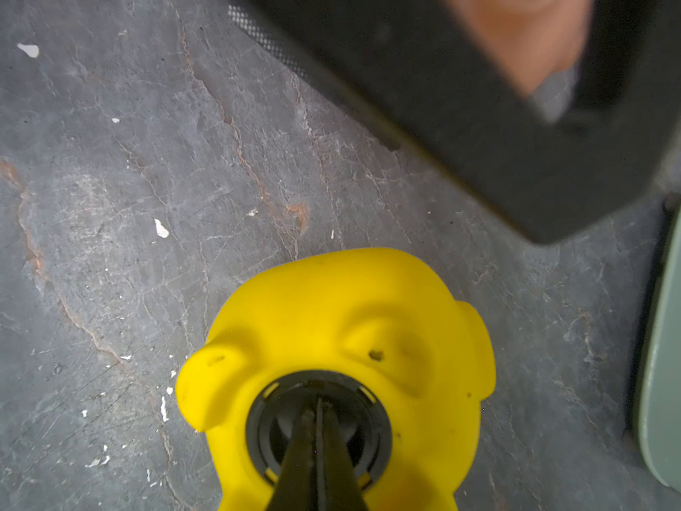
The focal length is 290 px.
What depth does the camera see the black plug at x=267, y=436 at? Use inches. around 3.3 in
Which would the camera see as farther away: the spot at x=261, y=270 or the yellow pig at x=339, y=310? the spot at x=261, y=270
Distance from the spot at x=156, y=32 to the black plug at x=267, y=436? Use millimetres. around 213 mm
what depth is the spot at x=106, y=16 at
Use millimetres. around 155 mm
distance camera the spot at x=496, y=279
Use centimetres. around 22.2 cm
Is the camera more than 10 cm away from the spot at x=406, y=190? yes
